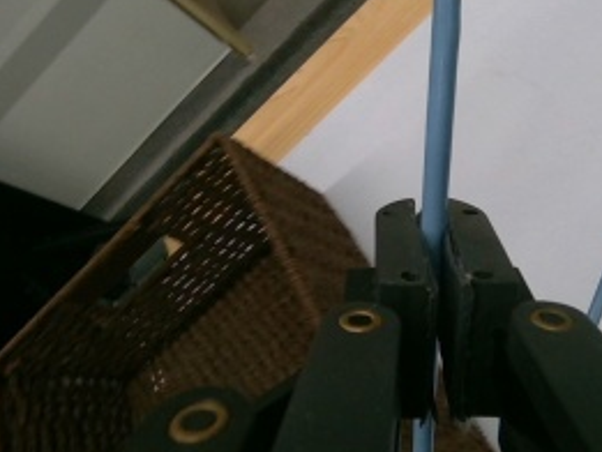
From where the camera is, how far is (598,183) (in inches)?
11.48

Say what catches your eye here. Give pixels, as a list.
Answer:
- hanger (439, 118)

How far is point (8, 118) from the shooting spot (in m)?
1.34

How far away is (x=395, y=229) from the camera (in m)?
0.10

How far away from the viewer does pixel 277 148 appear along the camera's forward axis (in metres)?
0.50

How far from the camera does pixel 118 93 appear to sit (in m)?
1.41

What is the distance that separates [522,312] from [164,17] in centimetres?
142.2

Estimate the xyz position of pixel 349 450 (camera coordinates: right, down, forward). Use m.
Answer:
(0.005, 0.023, 0.051)

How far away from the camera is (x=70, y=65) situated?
1.31 meters

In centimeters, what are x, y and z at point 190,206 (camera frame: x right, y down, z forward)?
(-7.7, -1.4, 37.3)

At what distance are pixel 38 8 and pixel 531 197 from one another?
1.24 metres

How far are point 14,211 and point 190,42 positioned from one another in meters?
0.61

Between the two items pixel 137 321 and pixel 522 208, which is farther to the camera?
pixel 137 321

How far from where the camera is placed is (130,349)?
1.522 feet

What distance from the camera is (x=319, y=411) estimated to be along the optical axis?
57 mm

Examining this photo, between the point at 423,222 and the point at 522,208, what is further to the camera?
the point at 522,208

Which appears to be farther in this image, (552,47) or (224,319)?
(224,319)

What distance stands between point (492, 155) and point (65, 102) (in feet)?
4.23
